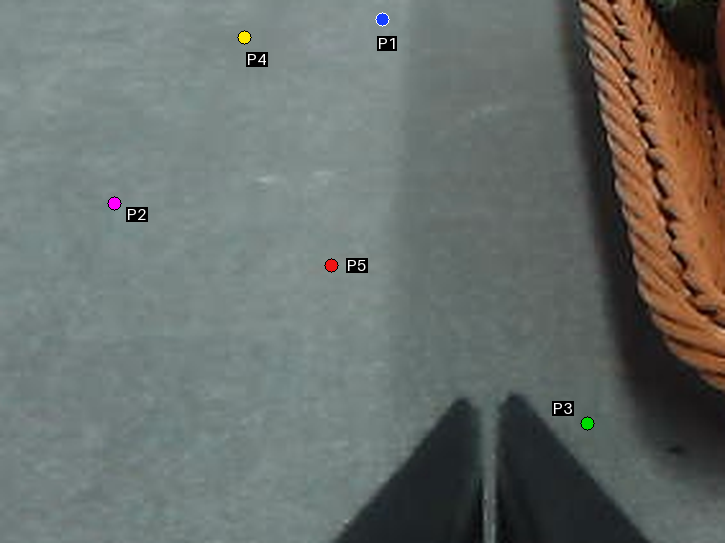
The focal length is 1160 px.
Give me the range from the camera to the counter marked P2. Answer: 374 millimetres
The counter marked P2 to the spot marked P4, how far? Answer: 114 millimetres
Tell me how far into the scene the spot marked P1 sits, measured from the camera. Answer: 463 millimetres
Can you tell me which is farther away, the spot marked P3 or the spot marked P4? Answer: the spot marked P4
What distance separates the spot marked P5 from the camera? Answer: 342 millimetres
